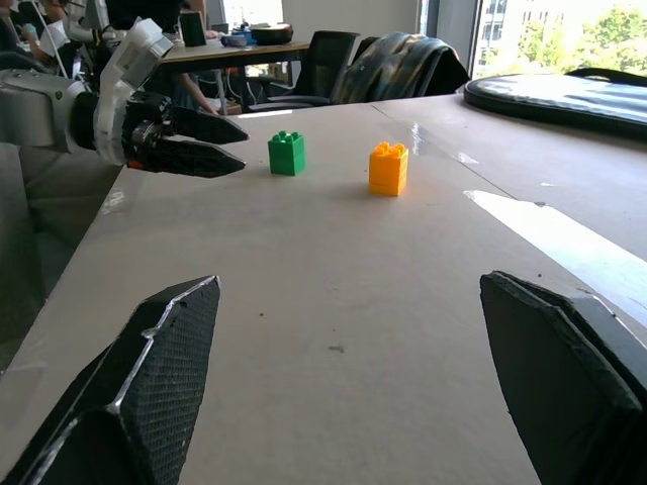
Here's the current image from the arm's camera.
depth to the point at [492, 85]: 74 cm
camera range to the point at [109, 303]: 28 cm
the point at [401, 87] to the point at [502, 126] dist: 50 cm
